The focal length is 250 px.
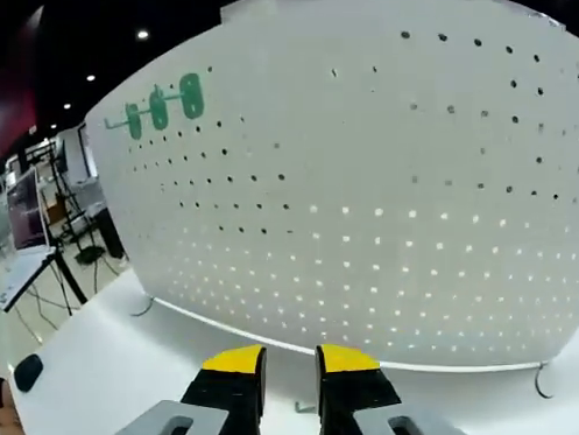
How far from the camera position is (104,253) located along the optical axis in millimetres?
2386

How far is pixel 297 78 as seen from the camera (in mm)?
156

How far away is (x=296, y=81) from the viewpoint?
157 mm

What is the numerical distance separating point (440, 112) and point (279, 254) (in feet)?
0.60

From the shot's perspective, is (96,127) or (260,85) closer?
(260,85)

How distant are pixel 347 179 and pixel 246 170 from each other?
0.281ft

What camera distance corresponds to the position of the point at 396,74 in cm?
12.9

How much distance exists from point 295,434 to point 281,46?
35.2cm

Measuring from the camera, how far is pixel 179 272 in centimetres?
32.3

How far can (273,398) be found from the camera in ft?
0.75

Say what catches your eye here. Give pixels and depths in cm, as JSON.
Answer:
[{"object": "white pegboard mounting plate", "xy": [403, 200], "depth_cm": 16.4}]

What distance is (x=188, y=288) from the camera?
0.33 m

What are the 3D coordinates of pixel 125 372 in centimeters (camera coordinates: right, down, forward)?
(-25.2, 23.0, 25.6)

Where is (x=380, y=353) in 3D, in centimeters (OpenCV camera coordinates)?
(10.6, 15.7, 24.1)

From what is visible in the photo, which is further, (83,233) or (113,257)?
(83,233)

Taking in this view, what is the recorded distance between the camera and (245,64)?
0.538 ft

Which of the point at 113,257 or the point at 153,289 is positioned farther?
the point at 113,257

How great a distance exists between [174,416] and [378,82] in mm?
191
